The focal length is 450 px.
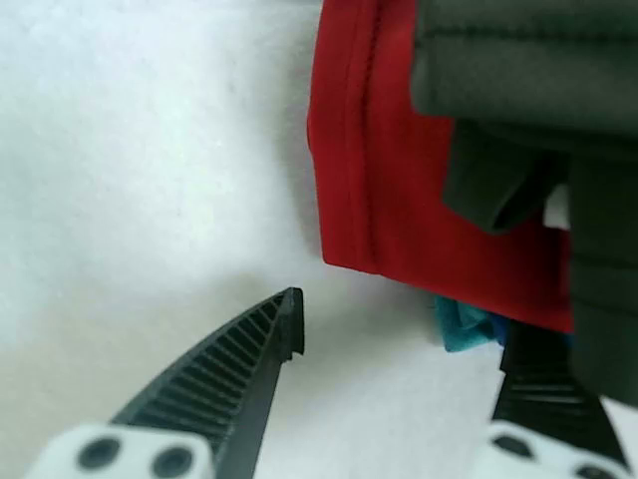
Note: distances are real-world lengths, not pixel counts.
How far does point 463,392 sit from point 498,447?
61 mm

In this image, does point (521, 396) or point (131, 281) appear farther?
point (131, 281)

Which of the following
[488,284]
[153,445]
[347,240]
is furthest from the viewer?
[347,240]

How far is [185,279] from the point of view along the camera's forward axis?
0.137 metres

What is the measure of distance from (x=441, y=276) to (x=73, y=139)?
11.9 centimetres

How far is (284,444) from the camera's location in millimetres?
132

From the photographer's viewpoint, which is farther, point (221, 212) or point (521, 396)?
point (221, 212)

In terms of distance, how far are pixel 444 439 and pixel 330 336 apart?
4.4cm

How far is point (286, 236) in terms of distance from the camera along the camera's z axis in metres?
0.139

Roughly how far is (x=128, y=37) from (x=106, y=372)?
0.345ft

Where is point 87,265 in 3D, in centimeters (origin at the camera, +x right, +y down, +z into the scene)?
(-7.3, 0.8, 13.7)

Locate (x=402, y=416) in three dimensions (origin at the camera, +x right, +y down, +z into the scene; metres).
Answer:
(0.022, 0.052, 0.133)

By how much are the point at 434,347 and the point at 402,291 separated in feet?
0.062

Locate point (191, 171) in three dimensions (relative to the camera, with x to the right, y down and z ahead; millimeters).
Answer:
(-43, -22, 141)

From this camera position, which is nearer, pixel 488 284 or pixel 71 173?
pixel 488 284

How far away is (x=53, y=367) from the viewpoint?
0.133m

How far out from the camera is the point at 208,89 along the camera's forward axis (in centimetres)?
14.4

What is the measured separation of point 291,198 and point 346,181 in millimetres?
28

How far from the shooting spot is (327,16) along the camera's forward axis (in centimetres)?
11.7

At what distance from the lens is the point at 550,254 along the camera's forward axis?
0.092 metres

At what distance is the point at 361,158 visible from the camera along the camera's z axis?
0.377 ft

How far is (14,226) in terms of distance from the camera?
5.44 inches

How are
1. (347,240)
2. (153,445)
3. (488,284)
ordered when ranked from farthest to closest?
(347,240), (488,284), (153,445)
